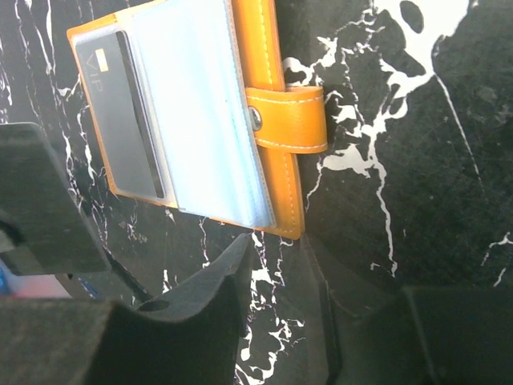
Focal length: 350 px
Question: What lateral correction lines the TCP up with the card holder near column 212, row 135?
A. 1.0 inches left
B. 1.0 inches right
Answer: A

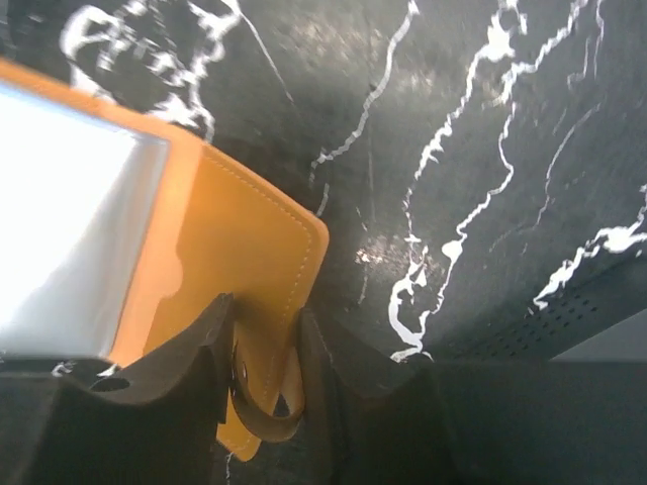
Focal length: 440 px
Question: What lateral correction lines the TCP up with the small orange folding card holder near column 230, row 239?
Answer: 0.4 inches left

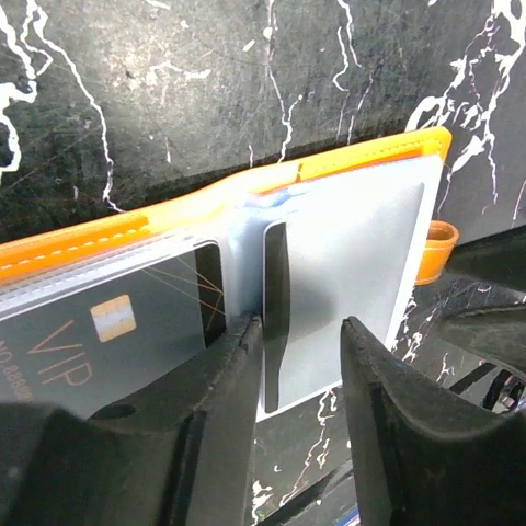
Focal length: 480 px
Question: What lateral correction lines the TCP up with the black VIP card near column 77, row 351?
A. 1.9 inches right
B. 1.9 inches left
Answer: B

